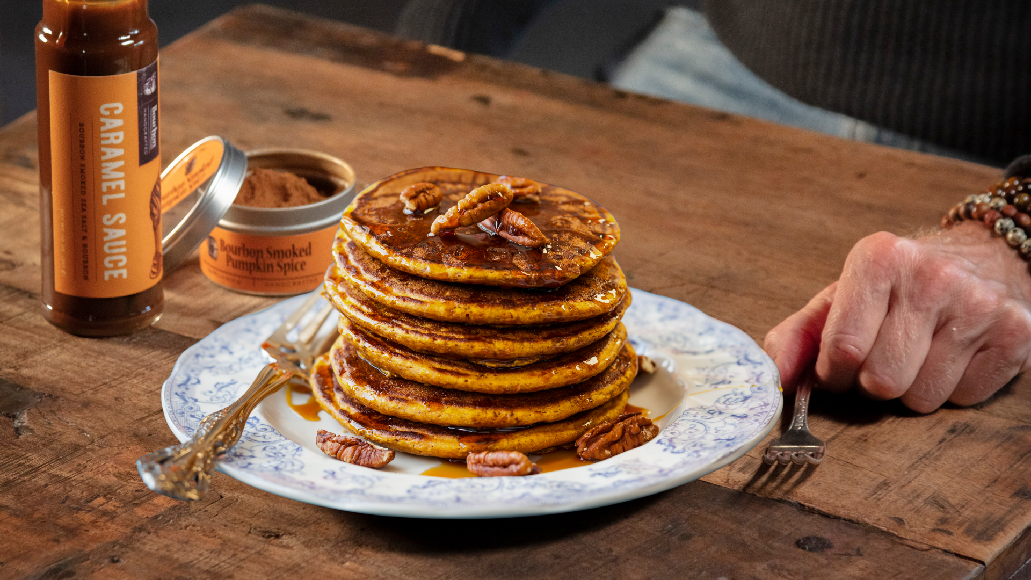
How far away from the viewer does the ornate silver fork at (231, 419) sit?
587 millimeters
Please tell me the depth of the metal spice tin at (281, 231) as seen from the camera.
757 millimeters
dist the metal spice tin at (281, 231) to the top pancake at (472, 244)?
180 millimeters
Less than 300 millimeters from the camera: is that where the white plate at (687, 445) is?
nope
Based on this photo, what's the distance between the surface at (685, 247) and the white plate at (687, 445)?
266 millimeters
